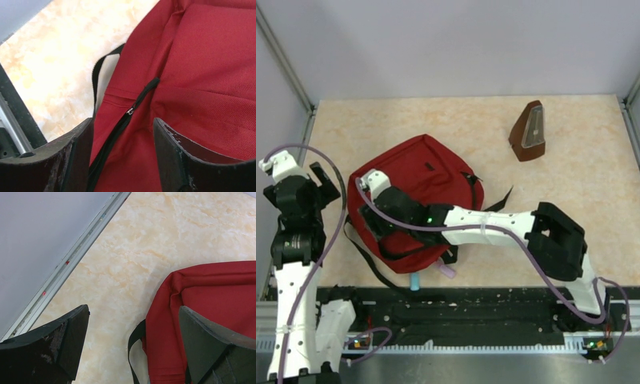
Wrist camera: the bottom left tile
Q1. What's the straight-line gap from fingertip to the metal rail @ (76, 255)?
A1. 32.9 cm.

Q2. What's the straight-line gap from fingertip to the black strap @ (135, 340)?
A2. 21.4 cm.

